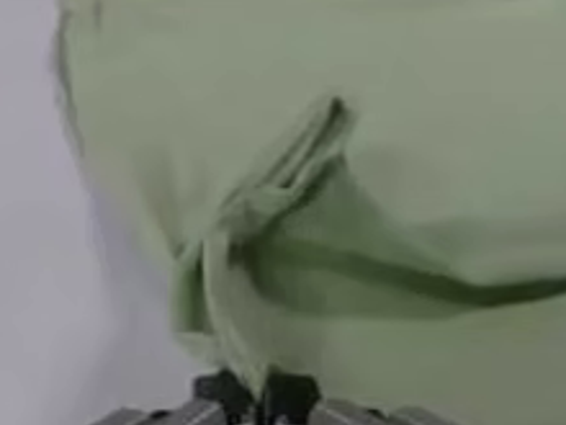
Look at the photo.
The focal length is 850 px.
Input: What's the distance to the spot at (446, 9) from the camera position in centimetres?
Output: 44.5
Input: What's the distance to the spot at (227, 42) from the camera position in centimetres?
Output: 40.5
Input: What's the distance to the spot at (479, 39) from the camera position in centimetres?
Output: 42.5
Input: What's the distance to the spot at (328, 83) from the camera position in centimetres?
Output: 38.5
Input: What's the distance to the spot at (304, 289) from the camera position in centimetres?
Output: 28.1
Input: What's the distance to the spot at (346, 37) from the camera position in centimetres?
Output: 41.9
Input: what is distance between the spot at (446, 9) and the spot at (227, 42)
Report lengths in centimetres.
Output: 12.0
Input: What's the range from the camera to the spot at (366, 248) in centimetres?
Output: 29.3
